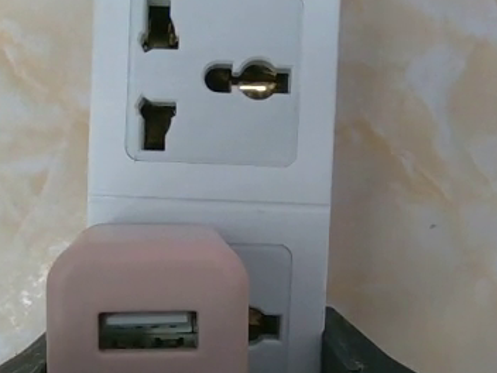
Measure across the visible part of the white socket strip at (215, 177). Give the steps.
Real span ~ 4.7 cm
Edge pixels: (89, 173), (330, 182)
Span in the image = sqrt((330 - 89)**2 + (182 - 173)**2) = 241 px
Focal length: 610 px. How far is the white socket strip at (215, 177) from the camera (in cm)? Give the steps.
Distance from the camera = focal length * real span / span in the image = 610 * 4.7 / 241 = 11.9 cm
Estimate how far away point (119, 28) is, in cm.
11.7
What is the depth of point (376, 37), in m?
0.149
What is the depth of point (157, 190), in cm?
11.8
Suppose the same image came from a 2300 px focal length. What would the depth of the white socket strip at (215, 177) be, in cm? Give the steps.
Distance from the camera = focal length * real span / span in the image = 2300 * 4.7 / 241 = 44.9 cm
